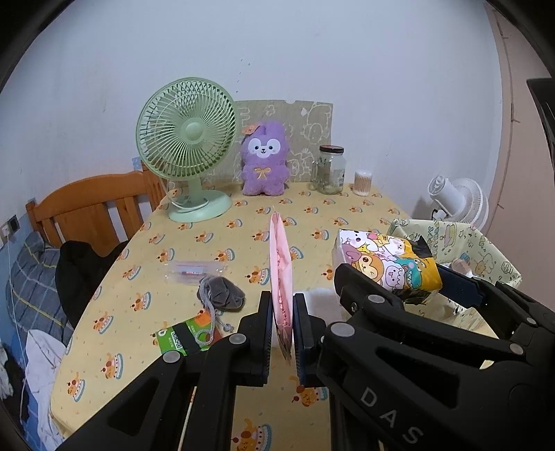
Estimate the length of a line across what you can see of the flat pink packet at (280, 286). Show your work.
Physical size ~ 1.1 cm
Edge pixels: (270, 287), (293, 286)
Size in pixels = sqrt((293 - 270)**2 + (287 - 286)**2) = 23 px
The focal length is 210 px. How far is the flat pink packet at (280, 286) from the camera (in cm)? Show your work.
Distance = focal length * physical size / size in pixels = 210 * 1.1 / 23 = 10.0 cm
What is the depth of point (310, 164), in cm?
68.0
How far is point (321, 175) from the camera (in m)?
0.598
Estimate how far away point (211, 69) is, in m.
0.465
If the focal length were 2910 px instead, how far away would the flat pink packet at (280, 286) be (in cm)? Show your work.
Distance = focal length * physical size / size in pixels = 2910 * 1.1 / 23 = 139.2 cm
